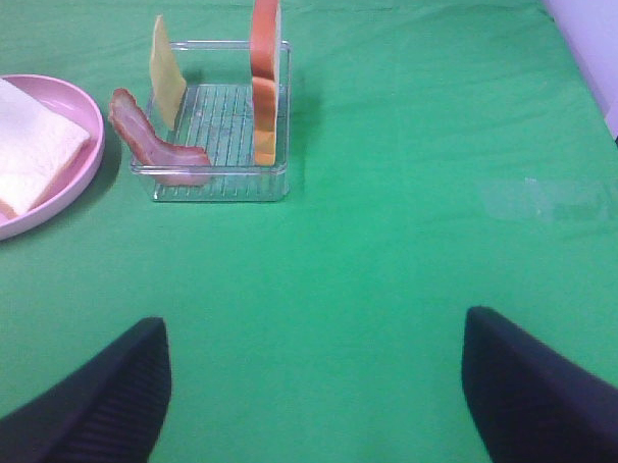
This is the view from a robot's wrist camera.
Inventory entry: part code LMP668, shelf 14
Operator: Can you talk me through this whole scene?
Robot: A wire rack holding a few brown and tan items stands on a green surface, beside a pink dish with something white in it. Much of the surface is empty. Two dark, blurry shapes, likely the gripper's fingers, show near the bottom.
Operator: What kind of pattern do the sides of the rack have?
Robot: They have an open pattern of thin wires.
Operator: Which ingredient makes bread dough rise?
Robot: Yeast
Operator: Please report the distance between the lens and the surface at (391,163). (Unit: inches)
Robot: It's roughly 19.4 in from the lens.
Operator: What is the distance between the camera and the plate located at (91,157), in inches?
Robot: It's 18.0 in away.
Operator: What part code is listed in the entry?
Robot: The part code is LMP668.
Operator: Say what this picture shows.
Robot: It shows a green surface with a wire rack of brownish items and a pink dish, seen from above a gripper.
